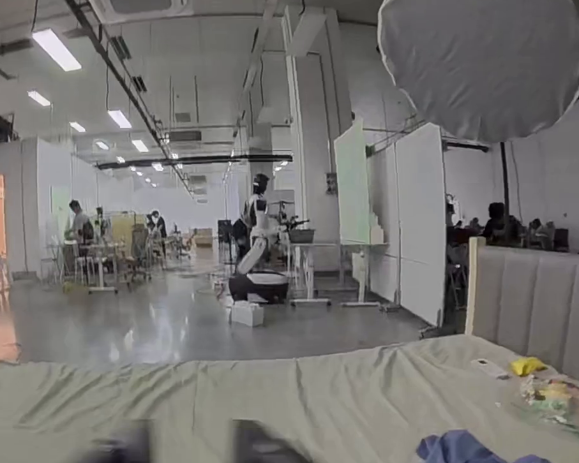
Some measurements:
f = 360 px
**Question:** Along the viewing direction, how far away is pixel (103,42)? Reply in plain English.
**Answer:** From the viewpoint of this photo, pixel (103,42) is 4.59 meters away.

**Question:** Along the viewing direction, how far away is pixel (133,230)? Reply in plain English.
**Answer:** From the viewpoint of this photo, pixel (133,230) is 6.09 meters away.

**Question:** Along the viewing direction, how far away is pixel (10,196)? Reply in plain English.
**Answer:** From the viewpoint of this photo, pixel (10,196) is 5.70 meters away.

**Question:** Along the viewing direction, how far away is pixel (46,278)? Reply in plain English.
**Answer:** From the viewpoint of this photo, pixel (46,278) is 5.79 meters away.

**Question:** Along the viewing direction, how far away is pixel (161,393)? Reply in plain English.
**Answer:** From the viewpoint of this photo, pixel (161,393) is 0.87 meters away.

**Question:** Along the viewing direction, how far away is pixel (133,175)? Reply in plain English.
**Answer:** From the viewpoint of this photo, pixel (133,175) is 7.11 meters away.

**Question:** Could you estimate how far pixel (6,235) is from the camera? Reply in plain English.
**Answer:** From where the picture was taken, pixel (6,235) is about 5.66 meters away.

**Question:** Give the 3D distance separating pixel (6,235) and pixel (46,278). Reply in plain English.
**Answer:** The Euclidean distance from pixel (6,235) to pixel (46,278) measures 1.29 meters.

